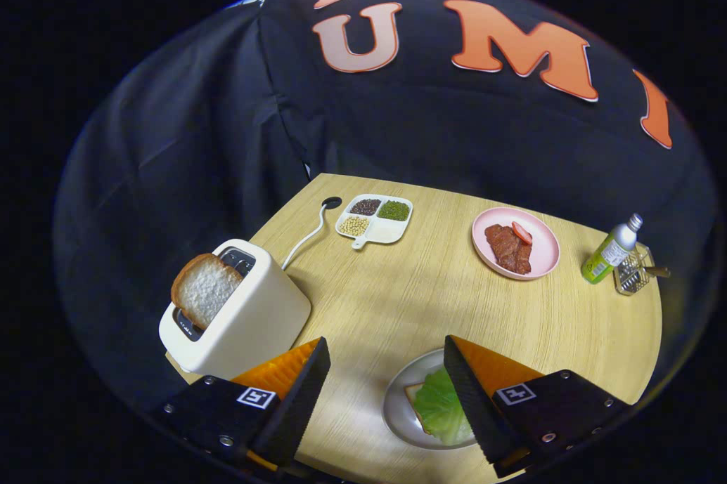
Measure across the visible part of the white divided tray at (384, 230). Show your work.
Physical size ≈ 16.5 cm
Opposite edges: (337, 221), (409, 221)
Apparent size = 409 − 337 = 72 px
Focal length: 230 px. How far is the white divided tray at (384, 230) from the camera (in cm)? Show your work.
Distance = focal length × physical size / apparent size = 230 × 16.5 / 72 = 52.7 cm
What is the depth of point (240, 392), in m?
0.060
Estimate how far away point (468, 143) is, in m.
0.533
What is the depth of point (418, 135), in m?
0.594
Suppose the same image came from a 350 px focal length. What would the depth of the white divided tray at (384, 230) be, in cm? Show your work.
Distance = focal length × physical size / apparent size = 350 × 16.5 / 72 = 80.2 cm
